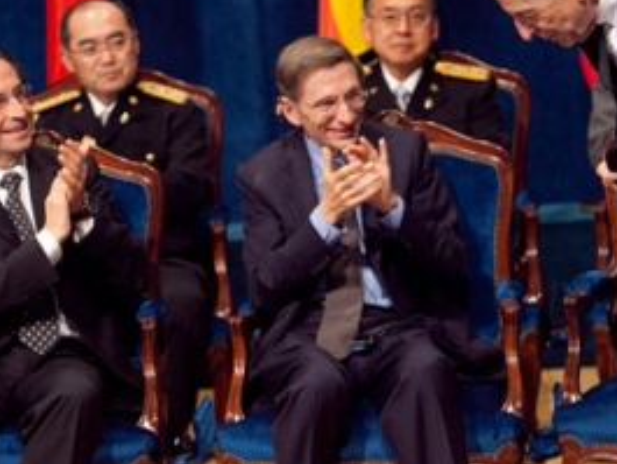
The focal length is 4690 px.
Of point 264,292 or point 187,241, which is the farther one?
point 187,241

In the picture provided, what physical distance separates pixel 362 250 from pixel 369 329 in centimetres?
23

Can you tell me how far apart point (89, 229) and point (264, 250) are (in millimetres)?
434

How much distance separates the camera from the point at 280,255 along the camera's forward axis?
1098cm

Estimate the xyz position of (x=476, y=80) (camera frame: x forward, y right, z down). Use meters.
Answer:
(13.77, 0.49, -0.44)

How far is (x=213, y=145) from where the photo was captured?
1419 centimetres

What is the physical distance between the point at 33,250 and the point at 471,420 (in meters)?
1.12

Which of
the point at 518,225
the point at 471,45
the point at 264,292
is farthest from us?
the point at 471,45

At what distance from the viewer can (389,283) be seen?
11.2 meters

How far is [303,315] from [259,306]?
13 centimetres

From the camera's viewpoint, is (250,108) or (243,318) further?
(250,108)

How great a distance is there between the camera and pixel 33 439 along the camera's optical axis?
10.9m

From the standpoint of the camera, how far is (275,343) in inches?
441

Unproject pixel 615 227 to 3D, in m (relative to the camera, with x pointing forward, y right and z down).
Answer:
(11.96, 0.78, -0.01)

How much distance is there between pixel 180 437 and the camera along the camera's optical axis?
13620mm

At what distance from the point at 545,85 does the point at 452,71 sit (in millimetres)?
2869

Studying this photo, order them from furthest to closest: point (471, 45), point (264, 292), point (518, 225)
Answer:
point (471, 45) → point (518, 225) → point (264, 292)

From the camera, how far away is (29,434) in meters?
10.9

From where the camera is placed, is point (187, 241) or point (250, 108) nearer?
point (187, 241)

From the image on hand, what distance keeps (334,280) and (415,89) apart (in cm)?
274

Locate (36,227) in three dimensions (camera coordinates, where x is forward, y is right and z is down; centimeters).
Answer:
(1151, -67, -1)

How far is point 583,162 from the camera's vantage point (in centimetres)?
1675

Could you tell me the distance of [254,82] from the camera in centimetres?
1675
